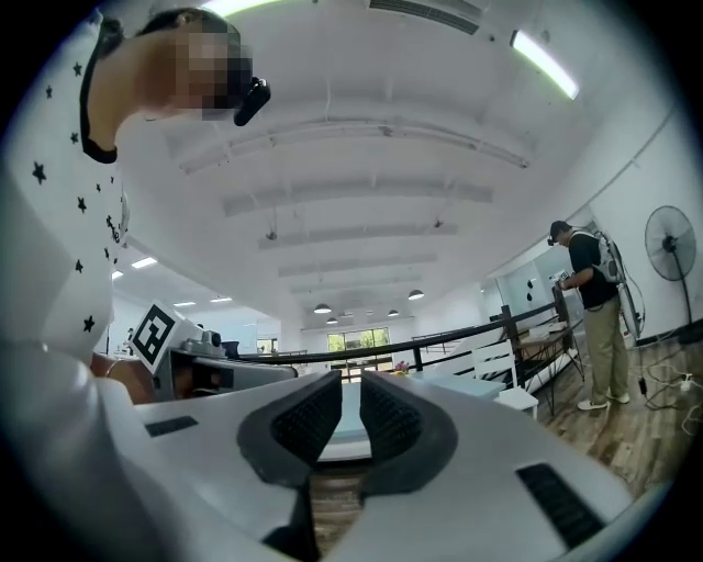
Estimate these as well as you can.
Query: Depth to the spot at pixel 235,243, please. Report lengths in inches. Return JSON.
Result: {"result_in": 121.9}
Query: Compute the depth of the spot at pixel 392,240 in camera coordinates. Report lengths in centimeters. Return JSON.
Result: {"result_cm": 453.7}
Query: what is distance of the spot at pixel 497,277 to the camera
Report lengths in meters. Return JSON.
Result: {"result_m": 4.495}
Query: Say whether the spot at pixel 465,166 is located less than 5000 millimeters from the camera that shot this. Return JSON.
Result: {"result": true}
